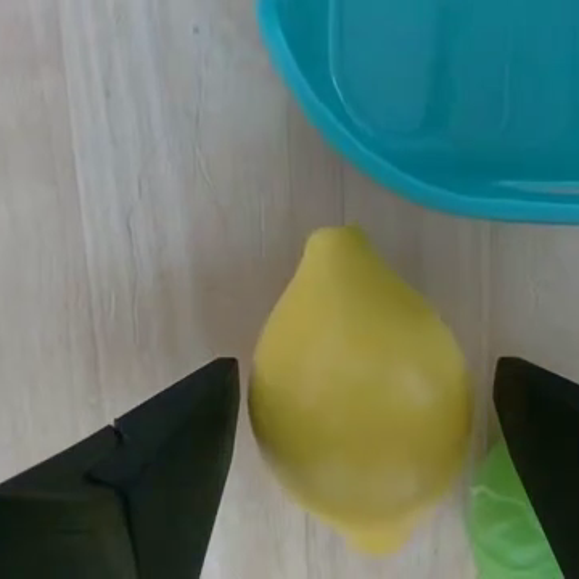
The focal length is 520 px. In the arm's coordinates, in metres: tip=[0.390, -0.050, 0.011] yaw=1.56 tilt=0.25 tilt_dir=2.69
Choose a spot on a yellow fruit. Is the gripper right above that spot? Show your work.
Yellow fruit: at (359, 394)
Spot straight below the gripper: (372, 385)
Offset right in the image ≈ -0.004 m
Offset up in the image ≈ 0.002 m
Image right, in the arm's axes = (cos(yaw), sin(yaw)) = (cos(1.56), sin(1.56)) = (0.011, 1.000)
Image up, in the arm's axes = (-sin(yaw), cos(yaw)) = (-1.000, 0.011)
Move = offset right · image right + offset up · image up = -0.004 · (0.011, 1.000) + 0.002 · (-1.000, 0.011) = (-0.002, -0.004) m
Target = tip + move = (0.390, -0.050) + (-0.002, -0.004) = (0.388, -0.054) m
Distance to move = √((-0.002)² + (-0.004)²) = 0.004 m
Lined up (within 0.02 m)? 0.004 < 0.02, so yes
